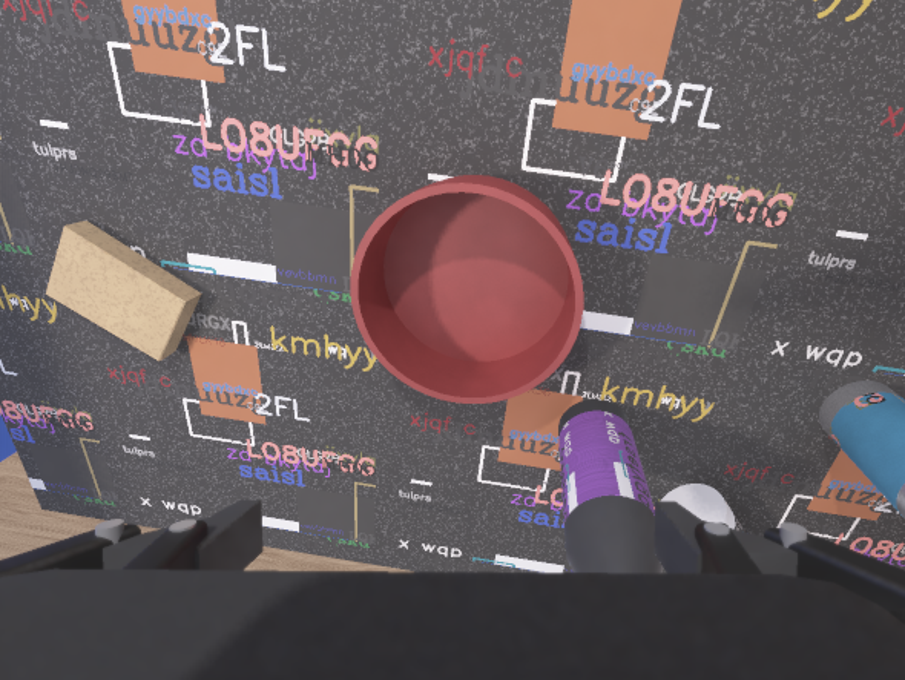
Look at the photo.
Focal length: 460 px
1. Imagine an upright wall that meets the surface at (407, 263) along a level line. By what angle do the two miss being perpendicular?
0°
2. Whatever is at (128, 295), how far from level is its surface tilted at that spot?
0°
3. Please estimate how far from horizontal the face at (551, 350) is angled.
87°
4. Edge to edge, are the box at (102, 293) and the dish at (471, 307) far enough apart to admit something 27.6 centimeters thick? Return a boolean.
false
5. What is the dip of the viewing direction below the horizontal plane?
62°
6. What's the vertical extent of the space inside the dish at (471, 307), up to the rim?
4.5 centimeters
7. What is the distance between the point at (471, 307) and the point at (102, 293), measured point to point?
25.7 centimeters
